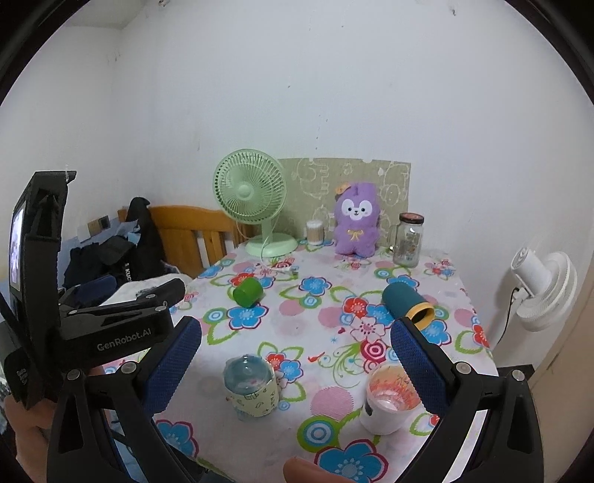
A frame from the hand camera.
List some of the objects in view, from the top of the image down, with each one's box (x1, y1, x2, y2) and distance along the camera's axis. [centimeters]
- green electric fan: [213, 149, 297, 257]; 58.0 cm
- purple plush toy: [334, 182, 380, 258]; 65.1 cm
- wooden chair: [118, 205, 241, 278]; 97.4 cm
- glass jar: [388, 213, 424, 268]; 56.9 cm
- cotton swab container: [306, 220, 324, 246]; 75.2 cm
- green cup: [232, 277, 263, 308]; 46.4 cm
- green cup: [382, 282, 435, 330]; 39.1 cm
- glass jar: [223, 354, 279, 421]; 23.0 cm
- white cup: [359, 364, 421, 435]; 23.9 cm

